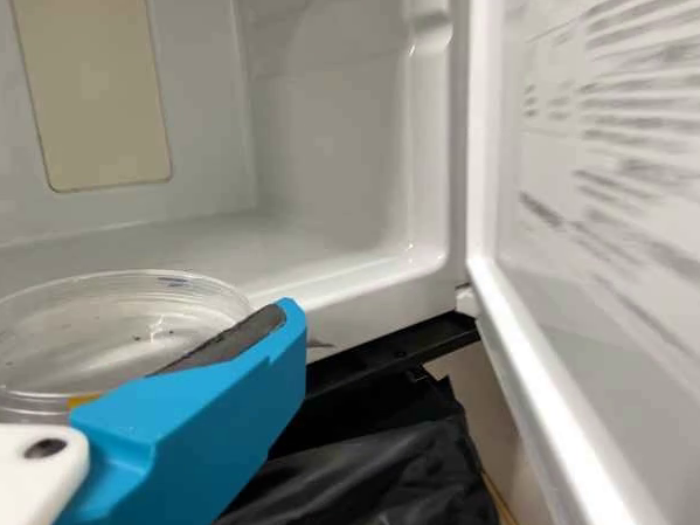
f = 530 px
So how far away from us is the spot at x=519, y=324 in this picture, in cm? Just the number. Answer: 21.5
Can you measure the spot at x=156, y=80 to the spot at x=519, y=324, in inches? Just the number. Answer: 14.3
